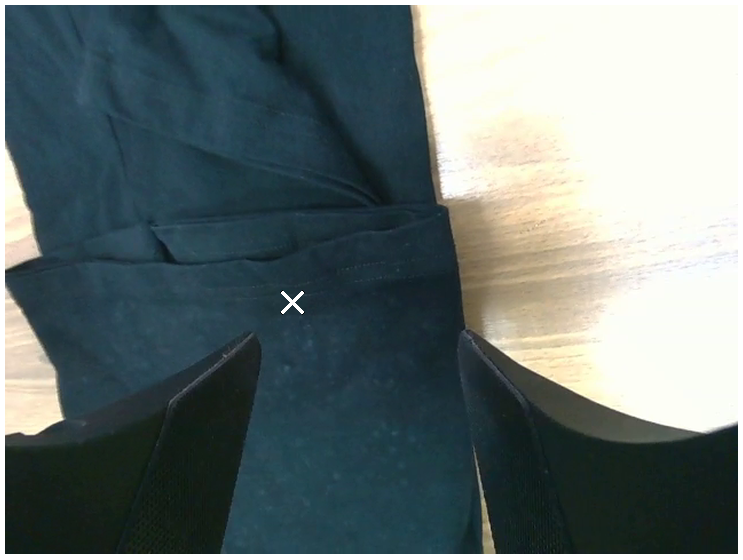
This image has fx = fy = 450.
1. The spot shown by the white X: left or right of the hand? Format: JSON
{"result": "left"}
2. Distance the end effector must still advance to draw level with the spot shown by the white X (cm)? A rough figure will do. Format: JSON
{"result_cm": 5}
